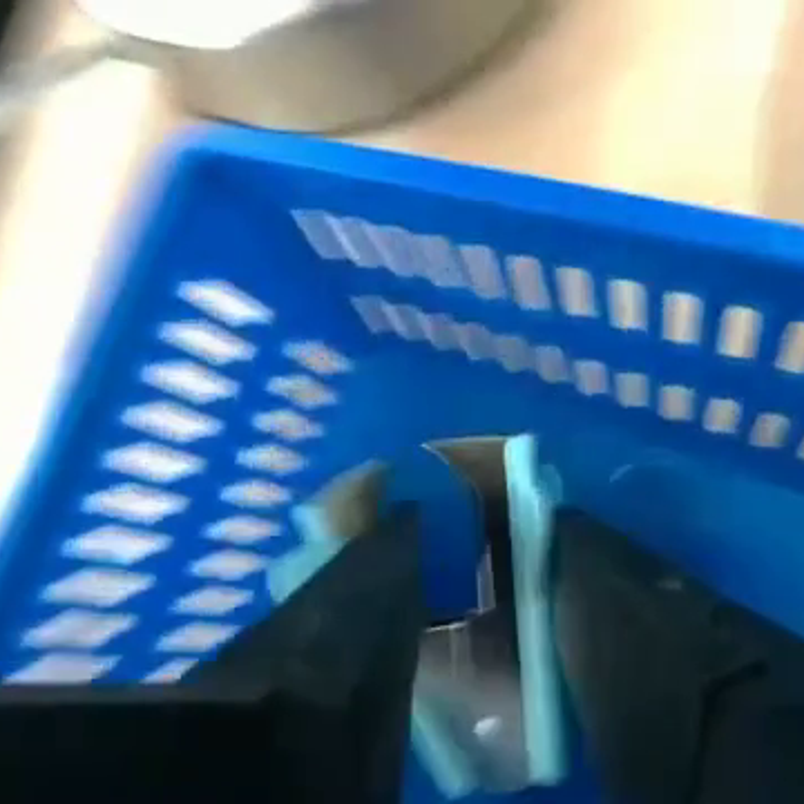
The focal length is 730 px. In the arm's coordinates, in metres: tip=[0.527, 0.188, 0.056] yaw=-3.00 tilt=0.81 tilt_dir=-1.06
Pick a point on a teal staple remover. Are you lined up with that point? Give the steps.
Teal staple remover: at (523, 586)
Spot straight below the gripper: (491, 539)
Error right in the picture ≈ 0.005 m
Error up in the picture ≈ -0.008 m
Picture right, in the arm's axes = (cos(yaw), sin(yaw)) = (cos(-3.00), sin(-3.00)) = (-0.990, -0.141)
Picture up, in the arm's axes = (-sin(yaw), cos(yaw)) = (0.141, -0.990)
Move = error right × picture right + error up × picture up = 0.005 × (-0.990, -0.141) + (-0.008) × (0.141, -0.990) = (-0.006, 0.007) m
Target = tip + move = (0.527, 0.188) + (-0.006, 0.007) = (0.521, 0.195) m
Distance to move = √((-0.006)² + 0.007²) = 0.009 m
Lined up (within 0.02 m)? 0.009 < 0.02, so yes
